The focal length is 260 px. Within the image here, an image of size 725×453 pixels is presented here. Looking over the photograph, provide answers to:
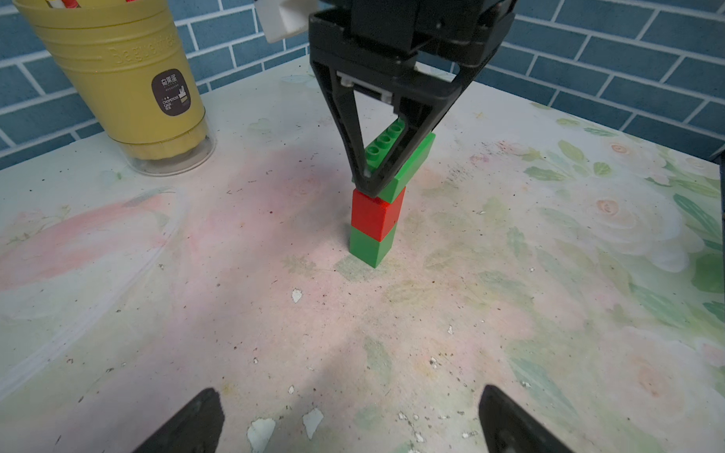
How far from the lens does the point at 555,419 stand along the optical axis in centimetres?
18.9

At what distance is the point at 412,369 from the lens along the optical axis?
20.1cm

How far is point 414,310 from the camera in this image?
231 millimetres

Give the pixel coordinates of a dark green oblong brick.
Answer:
(412,167)

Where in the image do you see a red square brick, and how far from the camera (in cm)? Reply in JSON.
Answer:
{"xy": [374, 215], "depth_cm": 20.9}

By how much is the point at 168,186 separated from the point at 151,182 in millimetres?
24

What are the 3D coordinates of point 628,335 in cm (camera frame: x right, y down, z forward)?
(22.6, 8.7, 23.4)

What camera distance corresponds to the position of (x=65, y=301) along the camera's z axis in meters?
0.214

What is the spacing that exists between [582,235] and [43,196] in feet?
2.008

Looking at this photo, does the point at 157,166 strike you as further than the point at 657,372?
Yes

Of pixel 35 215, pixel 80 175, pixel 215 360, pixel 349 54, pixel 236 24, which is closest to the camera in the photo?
pixel 349 54

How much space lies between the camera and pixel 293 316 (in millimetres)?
220

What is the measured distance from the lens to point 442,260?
267mm

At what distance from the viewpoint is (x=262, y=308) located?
222 mm

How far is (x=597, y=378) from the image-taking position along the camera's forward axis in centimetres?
20.9

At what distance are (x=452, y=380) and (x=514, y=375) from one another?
0.161 ft

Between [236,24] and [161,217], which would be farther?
[236,24]

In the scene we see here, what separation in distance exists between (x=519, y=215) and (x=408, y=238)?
0.137 metres

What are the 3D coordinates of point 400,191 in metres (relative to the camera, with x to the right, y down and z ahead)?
(0.027, -0.023, 0.195)

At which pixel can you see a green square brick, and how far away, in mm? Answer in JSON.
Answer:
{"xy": [370, 249], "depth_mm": 240}
